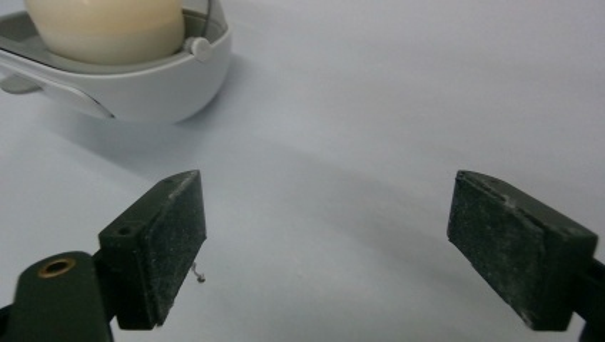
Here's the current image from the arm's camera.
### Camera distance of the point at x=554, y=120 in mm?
133 mm

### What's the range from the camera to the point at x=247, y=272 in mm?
140 mm

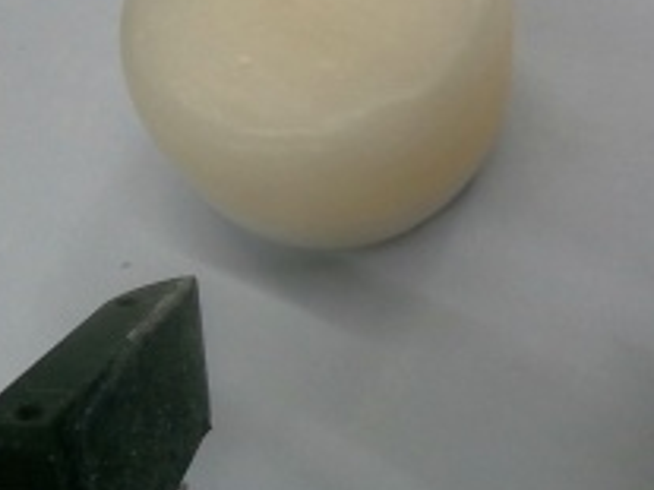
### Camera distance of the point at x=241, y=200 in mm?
109 mm

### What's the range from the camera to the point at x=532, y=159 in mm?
125 mm

